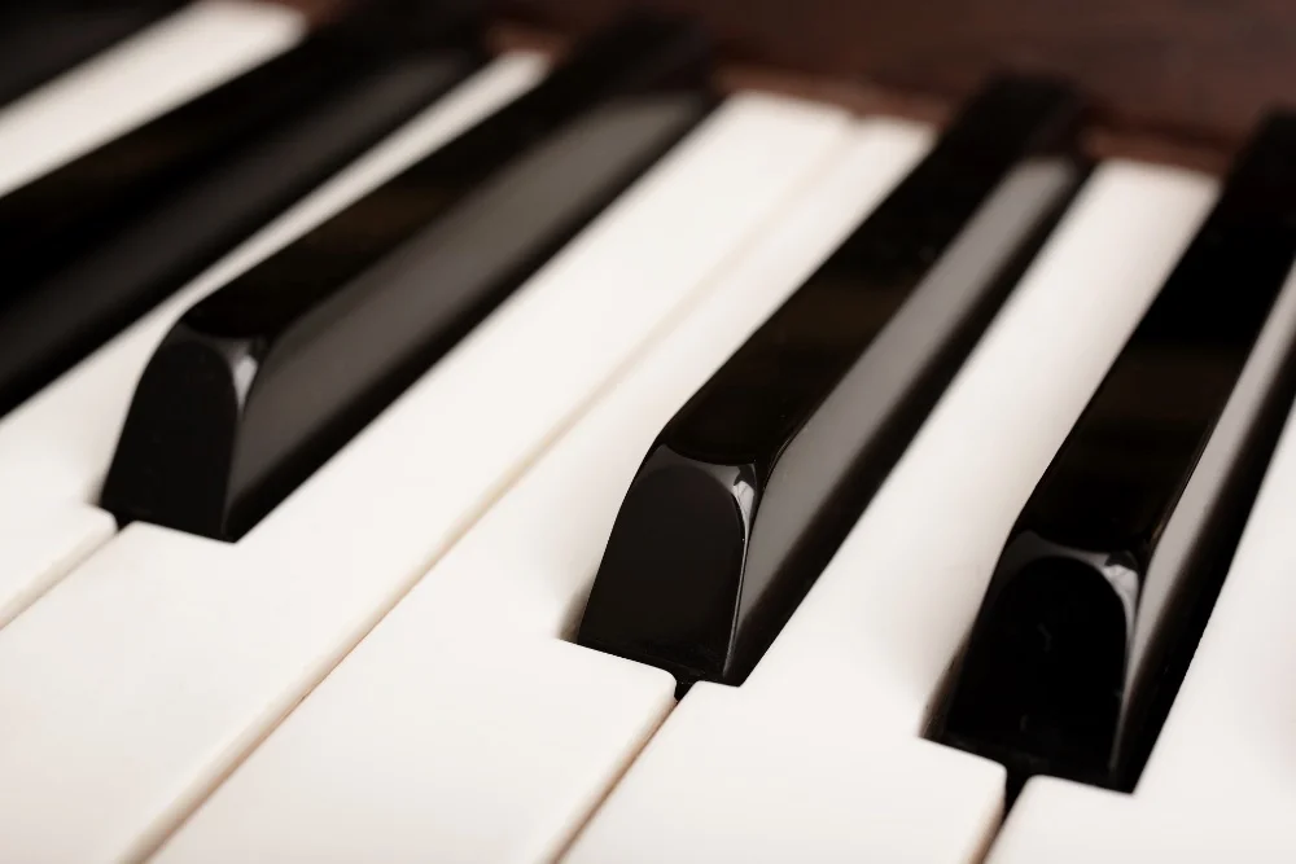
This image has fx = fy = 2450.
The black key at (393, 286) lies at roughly 221 millimetres from the camera.
